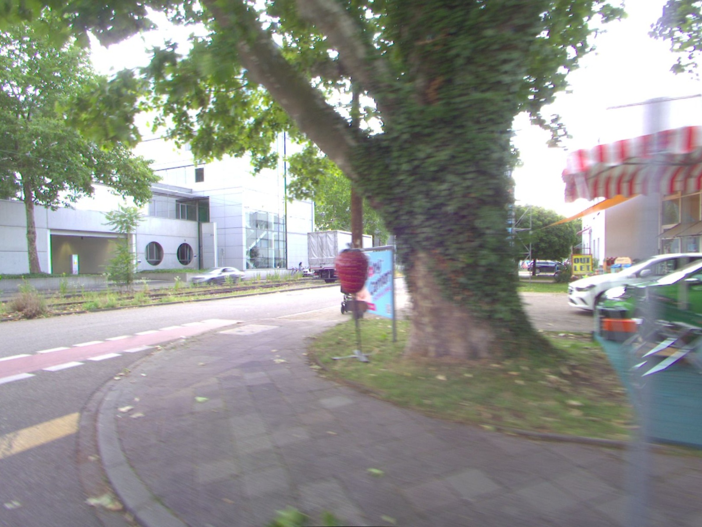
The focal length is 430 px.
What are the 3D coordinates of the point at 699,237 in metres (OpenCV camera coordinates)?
(14.43, -1.04, 18.00)

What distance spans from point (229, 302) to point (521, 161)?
1474 cm

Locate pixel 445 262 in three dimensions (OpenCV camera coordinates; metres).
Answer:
(1.06, -0.01, 4.82)

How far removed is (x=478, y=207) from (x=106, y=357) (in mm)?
6353

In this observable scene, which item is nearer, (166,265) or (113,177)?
(113,177)

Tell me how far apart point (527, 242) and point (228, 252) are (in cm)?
4584

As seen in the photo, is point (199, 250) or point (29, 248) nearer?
point (29, 248)

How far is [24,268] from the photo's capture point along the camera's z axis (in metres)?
33.5

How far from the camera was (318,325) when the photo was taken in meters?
9.80

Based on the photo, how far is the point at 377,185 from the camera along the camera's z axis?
491 cm

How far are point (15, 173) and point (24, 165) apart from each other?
5.22m

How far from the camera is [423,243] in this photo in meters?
4.84

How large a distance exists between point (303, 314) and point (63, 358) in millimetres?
6636

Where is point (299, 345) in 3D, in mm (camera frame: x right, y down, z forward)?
(-900, 1360, 7421)

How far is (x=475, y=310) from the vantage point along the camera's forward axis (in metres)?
4.84

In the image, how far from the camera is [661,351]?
17.8 ft

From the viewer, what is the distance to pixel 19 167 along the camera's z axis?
26.9m

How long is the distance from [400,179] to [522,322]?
2.10 metres

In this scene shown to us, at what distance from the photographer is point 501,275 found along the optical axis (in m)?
4.69

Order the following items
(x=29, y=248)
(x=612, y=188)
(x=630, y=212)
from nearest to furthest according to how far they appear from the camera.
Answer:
(x=612, y=188)
(x=630, y=212)
(x=29, y=248)

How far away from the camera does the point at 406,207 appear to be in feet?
16.0

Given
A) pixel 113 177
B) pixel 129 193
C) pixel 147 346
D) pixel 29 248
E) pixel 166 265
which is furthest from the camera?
pixel 166 265

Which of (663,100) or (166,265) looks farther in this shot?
(166,265)
